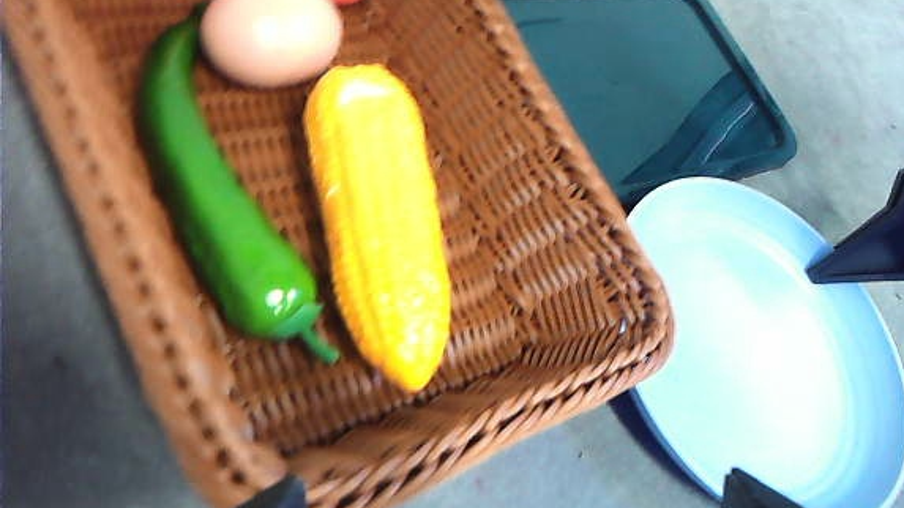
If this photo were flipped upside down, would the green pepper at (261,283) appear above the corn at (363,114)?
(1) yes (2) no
1
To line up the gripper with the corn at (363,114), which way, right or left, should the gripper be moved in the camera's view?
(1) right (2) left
2
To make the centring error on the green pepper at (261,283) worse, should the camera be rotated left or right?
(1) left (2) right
2
